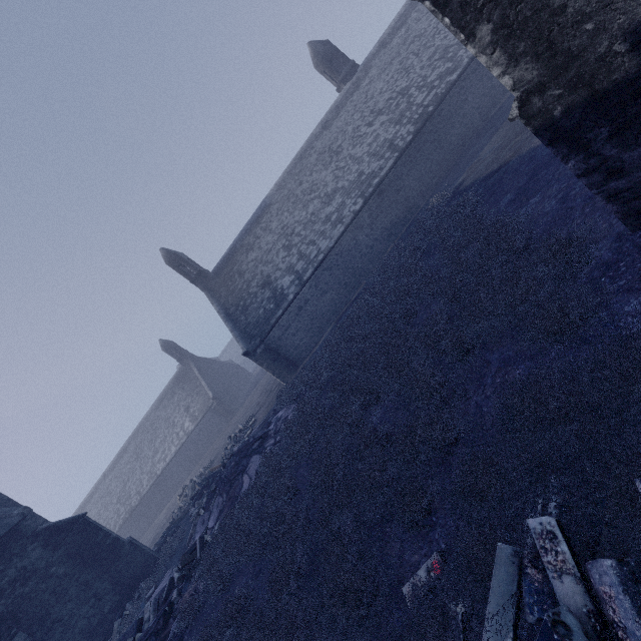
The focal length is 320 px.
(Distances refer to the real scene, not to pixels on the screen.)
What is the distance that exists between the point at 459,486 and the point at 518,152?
10.8m

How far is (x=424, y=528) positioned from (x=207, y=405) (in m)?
36.6

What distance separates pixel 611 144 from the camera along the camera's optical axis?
3.52 meters

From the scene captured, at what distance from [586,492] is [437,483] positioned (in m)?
2.14

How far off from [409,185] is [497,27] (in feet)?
55.5

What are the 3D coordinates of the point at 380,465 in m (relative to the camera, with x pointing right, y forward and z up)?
(0.97, 5.21, -2.35)

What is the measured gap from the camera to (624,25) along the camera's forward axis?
2764 millimetres

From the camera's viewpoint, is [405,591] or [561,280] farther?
[561,280]

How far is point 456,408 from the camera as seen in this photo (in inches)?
194

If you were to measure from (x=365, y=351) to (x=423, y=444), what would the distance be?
457 centimetres

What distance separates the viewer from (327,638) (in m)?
3.77

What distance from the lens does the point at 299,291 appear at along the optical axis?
63.6 ft

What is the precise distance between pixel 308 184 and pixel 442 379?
20297 millimetres

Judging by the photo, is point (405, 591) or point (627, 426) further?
point (405, 591)

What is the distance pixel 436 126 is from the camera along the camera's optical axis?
18.7 metres

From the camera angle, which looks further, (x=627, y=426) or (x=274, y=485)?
(x=274, y=485)

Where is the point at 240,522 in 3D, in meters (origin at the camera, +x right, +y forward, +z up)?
(-2.26, 9.09, -5.73)

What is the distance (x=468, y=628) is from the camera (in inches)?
103

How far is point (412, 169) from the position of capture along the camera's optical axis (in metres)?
18.9

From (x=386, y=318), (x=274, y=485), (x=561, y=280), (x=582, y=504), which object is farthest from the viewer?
(x=386, y=318)

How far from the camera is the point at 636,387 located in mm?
2525

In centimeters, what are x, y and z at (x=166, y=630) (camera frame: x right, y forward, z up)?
(-436, 909, -879)

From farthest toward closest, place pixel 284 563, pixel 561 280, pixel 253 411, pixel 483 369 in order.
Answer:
1. pixel 253 411
2. pixel 284 563
3. pixel 483 369
4. pixel 561 280
